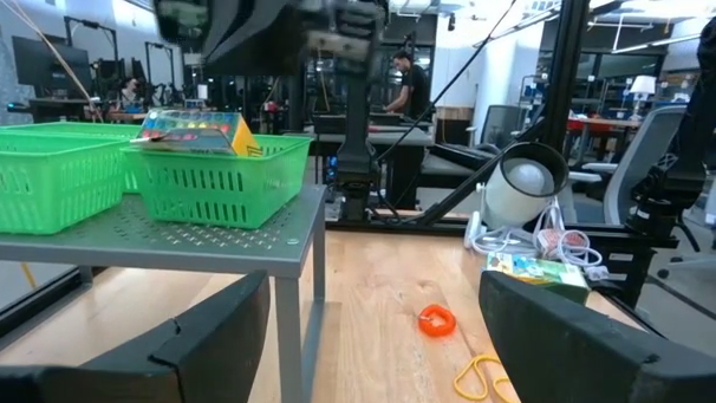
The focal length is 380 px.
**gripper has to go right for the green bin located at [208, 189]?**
no

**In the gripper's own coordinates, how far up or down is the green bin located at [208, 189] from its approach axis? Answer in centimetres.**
Move the gripper 2.3 centimetres down.

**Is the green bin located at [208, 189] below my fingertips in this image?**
No.

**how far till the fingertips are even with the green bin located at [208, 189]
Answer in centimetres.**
17.9 centimetres ahead.

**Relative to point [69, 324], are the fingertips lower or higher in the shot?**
The fingertips are higher in the shot.

